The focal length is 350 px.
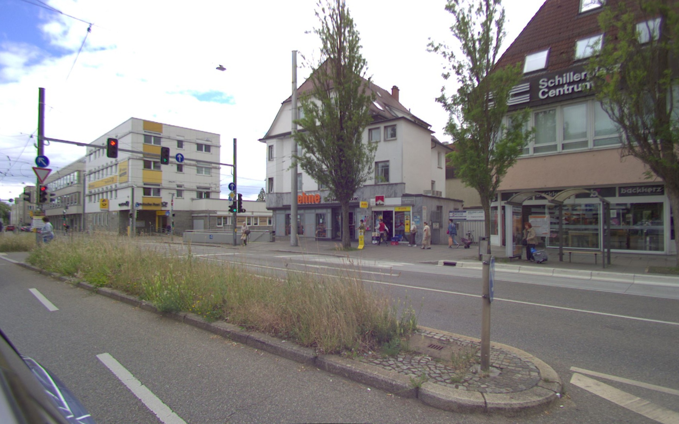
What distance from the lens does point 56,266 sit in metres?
9.77

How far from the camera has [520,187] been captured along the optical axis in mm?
18289

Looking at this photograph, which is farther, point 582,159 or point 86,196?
point 86,196

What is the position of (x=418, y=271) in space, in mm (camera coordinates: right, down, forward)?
(2821, 1964, 11746)

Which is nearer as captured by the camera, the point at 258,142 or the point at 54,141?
the point at 54,141

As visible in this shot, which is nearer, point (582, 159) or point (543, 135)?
point (582, 159)

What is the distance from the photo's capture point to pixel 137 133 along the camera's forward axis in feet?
151

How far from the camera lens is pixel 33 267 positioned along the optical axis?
10739 mm

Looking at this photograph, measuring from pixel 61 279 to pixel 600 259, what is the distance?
18627 millimetres

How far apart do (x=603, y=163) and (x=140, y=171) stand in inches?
1894

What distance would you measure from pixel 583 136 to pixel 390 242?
42.6 ft

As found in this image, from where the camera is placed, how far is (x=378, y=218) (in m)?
24.9

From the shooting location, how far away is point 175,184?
49.2 m

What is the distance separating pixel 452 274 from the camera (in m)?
11.0

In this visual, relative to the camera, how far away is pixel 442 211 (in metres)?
25.3

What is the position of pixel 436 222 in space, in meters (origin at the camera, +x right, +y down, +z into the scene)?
(6.96, 0.75, 24.00)

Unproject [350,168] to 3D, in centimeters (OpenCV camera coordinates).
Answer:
(95, -236, 2006)

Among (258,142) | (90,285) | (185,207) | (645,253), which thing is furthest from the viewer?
(185,207)

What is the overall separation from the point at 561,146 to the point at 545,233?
18.2 ft

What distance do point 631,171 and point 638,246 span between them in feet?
11.2

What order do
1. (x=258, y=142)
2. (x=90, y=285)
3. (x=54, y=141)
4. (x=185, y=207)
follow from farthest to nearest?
(x=185, y=207)
(x=258, y=142)
(x=54, y=141)
(x=90, y=285)

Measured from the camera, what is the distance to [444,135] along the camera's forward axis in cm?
1429

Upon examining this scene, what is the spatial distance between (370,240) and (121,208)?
38.8m
